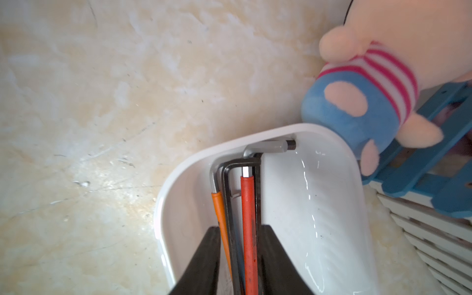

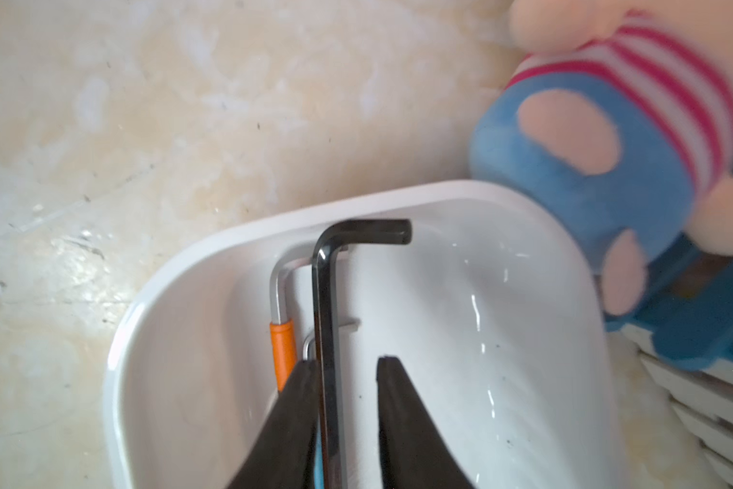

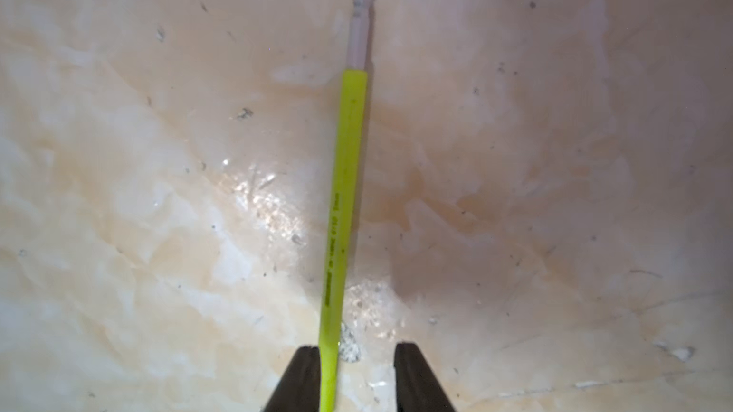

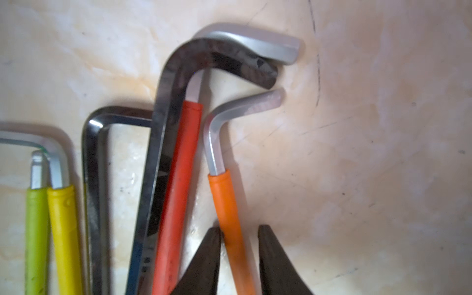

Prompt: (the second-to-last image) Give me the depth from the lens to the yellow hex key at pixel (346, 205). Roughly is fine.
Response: 10 centimetres

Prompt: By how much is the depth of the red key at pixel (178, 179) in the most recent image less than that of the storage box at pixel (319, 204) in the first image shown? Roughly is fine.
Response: 11 centimetres

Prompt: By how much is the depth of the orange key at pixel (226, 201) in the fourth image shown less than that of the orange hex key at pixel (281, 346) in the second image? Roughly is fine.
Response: 6 centimetres

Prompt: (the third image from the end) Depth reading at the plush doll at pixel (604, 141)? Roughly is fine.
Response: 10 centimetres

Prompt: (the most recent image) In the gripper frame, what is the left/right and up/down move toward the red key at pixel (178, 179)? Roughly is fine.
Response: 3 centimetres left / 4 centimetres up

